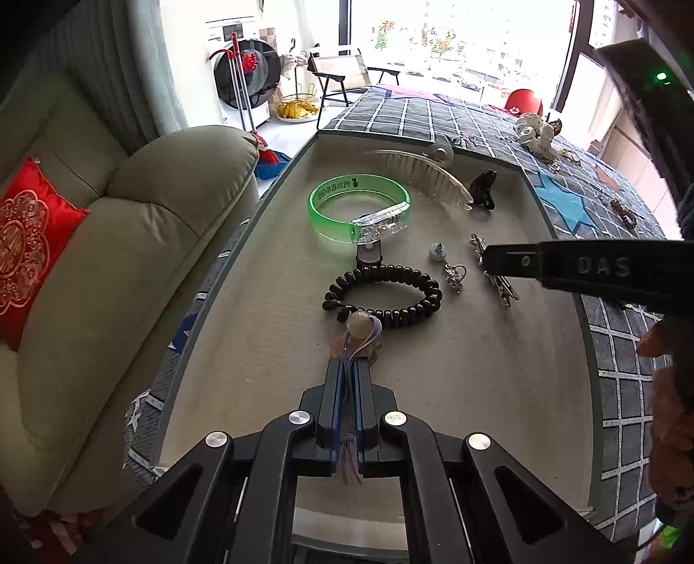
depth margin point (483, 86) over point (517, 284) (cm): 130
point (477, 161) depth from viewpoint (cm): 22
distant one of point (229, 200), point (511, 385): point (229, 200)
point (550, 326) compared to point (162, 330), nearer: point (550, 326)
